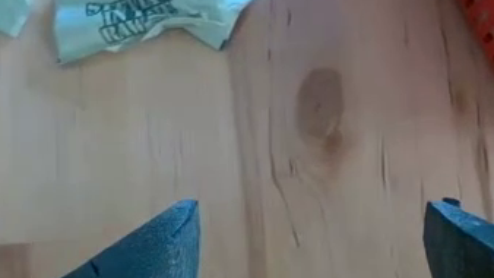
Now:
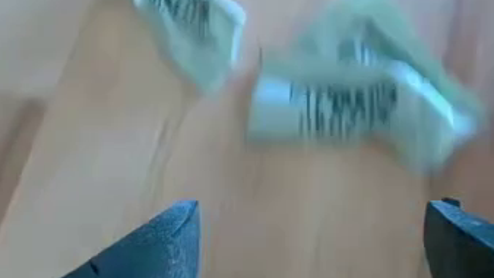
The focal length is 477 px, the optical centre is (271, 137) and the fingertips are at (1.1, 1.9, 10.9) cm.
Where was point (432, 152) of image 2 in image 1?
[221, 29]
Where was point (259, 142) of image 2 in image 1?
[71, 63]
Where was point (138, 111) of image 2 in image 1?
out of view
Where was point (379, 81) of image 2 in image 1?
out of view
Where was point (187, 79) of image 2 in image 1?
out of view
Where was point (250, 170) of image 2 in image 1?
[70, 91]
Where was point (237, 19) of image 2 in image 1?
out of view
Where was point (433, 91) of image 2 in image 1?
out of view
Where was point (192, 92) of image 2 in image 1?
out of view
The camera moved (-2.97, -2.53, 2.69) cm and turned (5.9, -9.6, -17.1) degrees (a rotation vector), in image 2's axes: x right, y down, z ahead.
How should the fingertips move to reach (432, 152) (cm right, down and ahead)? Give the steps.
Same point in image 1: (221, 29)
Lens distortion: small
Without the rotation = (221, 29) rotated by (-5.9, 9.6, 17.1) degrees = (326, 81)
Parallax in x = 326 - 432 = -106 px
Pixels from centre = 326 - 271 = 55 px
Depth = (focal length * move right - pixels from centre * move ahead) / parallax = (477 * (-2.97) - 55 * 2.69) / (-106) = (-1416.69 - 147.95) / (-106) = -1564.64 / (-106) = 14.8 cm
Right of the camera = (x - centre x) * depth / focal length = (432 - 271) * 14.8 / 477 = 5.0 cm
Down from the camera = (y - centre y) * depth / focal length = (152 - 137) * 14.8 / 477 = 0.5 cm
Offset = (right, down, depth) - fingertips = (5.0, 0.5, 14.8) - (1.1, 1.9, 10.9) = (3.9, -1.4, 3.9) cm
Between the fingers? no
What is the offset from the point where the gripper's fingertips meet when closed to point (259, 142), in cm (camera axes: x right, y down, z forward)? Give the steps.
Same point in image 1: (71, 63)
Lens distortion: small
Without the rotation = (71, 63) rotated by (-5.9, 9.6, 17.1) degrees = (182, 74)
Parallax in x = 182 - 259 = -77 px
Pixels from centre = 182 - 271 = -89 px
Depth = (focal length * move right - pixels from centre * move ahead) / parallax = (477 * (-2.97) - (-89) * 2.69) / (-77) = (-1416.69 - (-239.41)) / (-77) = -1177.28 / (-77) = 15.3 cm
Right of the camera = (x - centre x) * depth / focal length = (259 - 271) * 15.3 / 477 = -0.4 cm
Down from the camera = (y - centre y) * depth / focal length = (142 - 137) * 15.3 / 477 = 0.2 cm
Offset = (right, down, depth) - fingertips = (-0.4, 0.2, 15.3) - (1.1, 1.9, 10.9) = (-1.5, -1.7, 4.4) cm
Between the fingers? no
